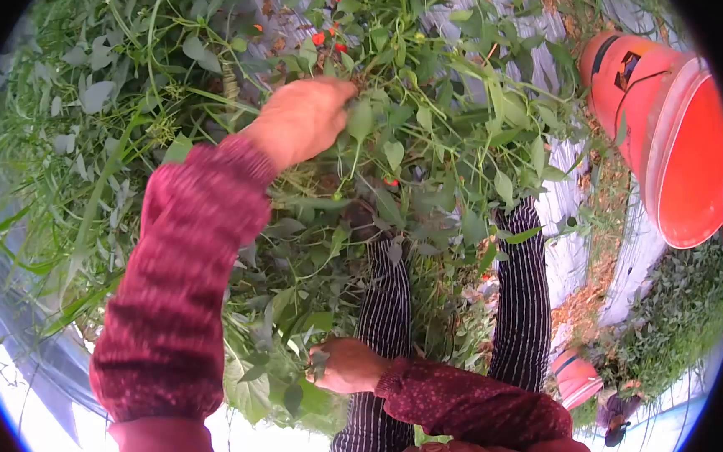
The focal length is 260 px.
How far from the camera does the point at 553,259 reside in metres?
0.597

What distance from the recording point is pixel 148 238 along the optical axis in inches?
5.22

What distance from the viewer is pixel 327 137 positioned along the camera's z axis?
22.4 cm

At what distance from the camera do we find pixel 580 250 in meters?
0.596

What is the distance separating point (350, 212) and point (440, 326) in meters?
0.346

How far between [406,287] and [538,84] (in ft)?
1.646

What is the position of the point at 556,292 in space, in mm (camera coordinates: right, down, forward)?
(685, 227, 688)

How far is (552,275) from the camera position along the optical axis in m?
0.628

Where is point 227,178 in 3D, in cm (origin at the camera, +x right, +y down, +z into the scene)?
(-8.9, -3.2, 15.3)

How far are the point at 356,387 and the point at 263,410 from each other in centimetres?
28.1

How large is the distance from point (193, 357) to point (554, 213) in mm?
727

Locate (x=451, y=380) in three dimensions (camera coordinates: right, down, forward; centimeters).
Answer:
(9.9, 16.6, 23.1)

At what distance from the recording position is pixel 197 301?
0.146 m

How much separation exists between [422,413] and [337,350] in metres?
0.138

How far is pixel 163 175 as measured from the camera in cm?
14.0

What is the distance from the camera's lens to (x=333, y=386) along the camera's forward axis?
0.959ft

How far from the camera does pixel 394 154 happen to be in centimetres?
34.2

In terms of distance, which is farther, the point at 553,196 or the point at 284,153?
the point at 553,196

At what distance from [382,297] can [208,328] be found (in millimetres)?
423
